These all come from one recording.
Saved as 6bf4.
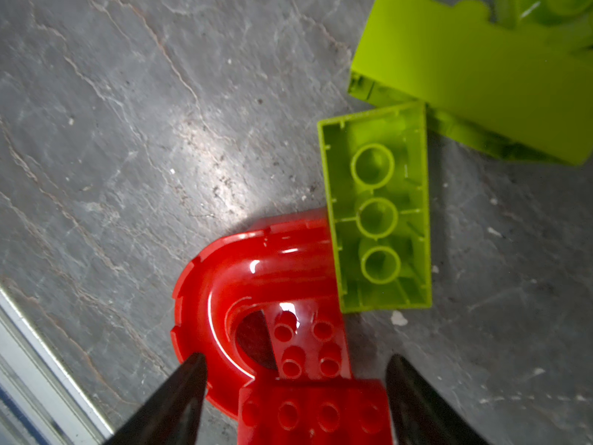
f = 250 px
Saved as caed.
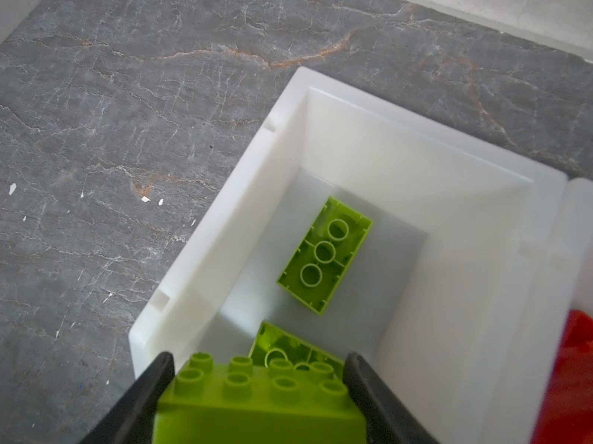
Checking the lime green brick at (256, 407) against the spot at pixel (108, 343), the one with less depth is the lime green brick at (256, 407).
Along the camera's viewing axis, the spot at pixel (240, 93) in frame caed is 21.8 centimeters out.
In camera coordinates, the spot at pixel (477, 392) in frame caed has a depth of 9.2 centimeters.
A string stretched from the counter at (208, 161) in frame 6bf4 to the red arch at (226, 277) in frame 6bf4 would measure 4.8 centimeters.
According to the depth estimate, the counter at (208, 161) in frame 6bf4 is 11.0 centimeters from the camera.
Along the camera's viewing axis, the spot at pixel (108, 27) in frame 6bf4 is 10.3 centimeters out.
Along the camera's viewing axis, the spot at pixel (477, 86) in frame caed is 22.2 centimeters out.
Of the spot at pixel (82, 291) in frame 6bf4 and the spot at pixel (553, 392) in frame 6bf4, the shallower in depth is the spot at pixel (553, 392) in frame 6bf4.
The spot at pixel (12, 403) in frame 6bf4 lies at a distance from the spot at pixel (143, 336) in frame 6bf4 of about 13.0 centimeters.
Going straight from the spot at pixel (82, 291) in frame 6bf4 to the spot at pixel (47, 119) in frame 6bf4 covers 8.4 centimeters.
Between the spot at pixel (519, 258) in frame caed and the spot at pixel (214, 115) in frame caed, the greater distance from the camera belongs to the spot at pixel (214, 115) in frame caed.
